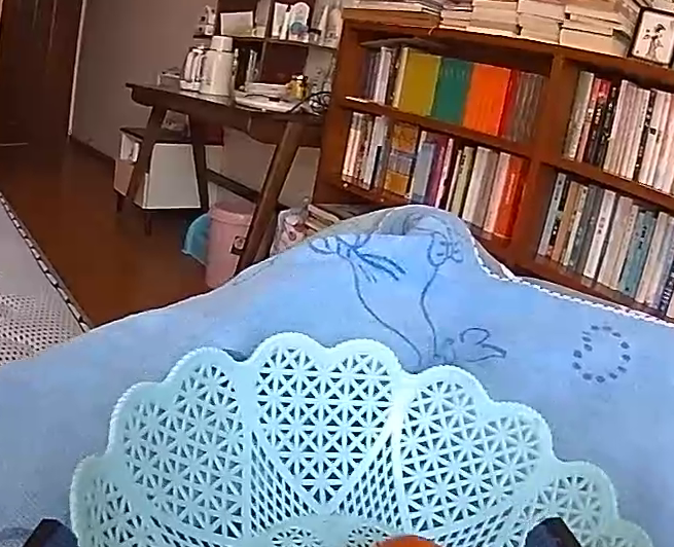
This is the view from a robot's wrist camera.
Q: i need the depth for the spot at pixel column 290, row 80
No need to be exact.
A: 252 cm
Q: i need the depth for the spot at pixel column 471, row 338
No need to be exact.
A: 47 cm
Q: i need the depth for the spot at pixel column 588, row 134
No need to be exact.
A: 141 cm
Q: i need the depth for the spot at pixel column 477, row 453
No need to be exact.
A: 28 cm
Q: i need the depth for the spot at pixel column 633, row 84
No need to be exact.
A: 130 cm
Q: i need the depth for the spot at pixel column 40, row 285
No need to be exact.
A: 132 cm
